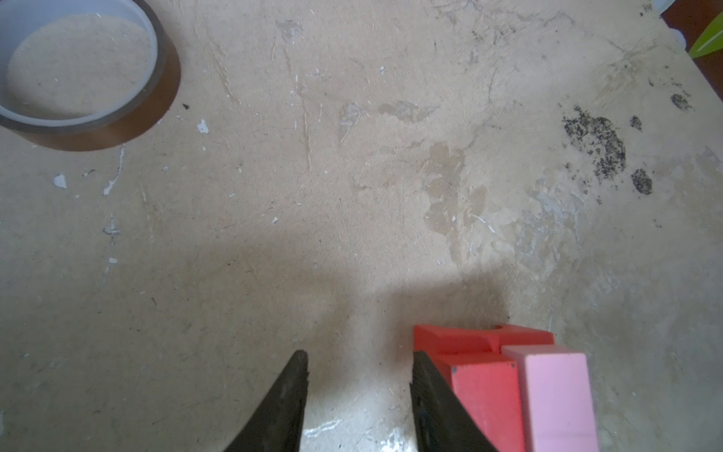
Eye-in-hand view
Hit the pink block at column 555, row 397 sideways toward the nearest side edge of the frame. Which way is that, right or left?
right
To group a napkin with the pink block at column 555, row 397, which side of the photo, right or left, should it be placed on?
right
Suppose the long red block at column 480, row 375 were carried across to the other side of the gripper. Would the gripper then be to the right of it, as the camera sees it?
yes
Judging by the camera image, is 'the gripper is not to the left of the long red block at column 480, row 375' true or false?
false
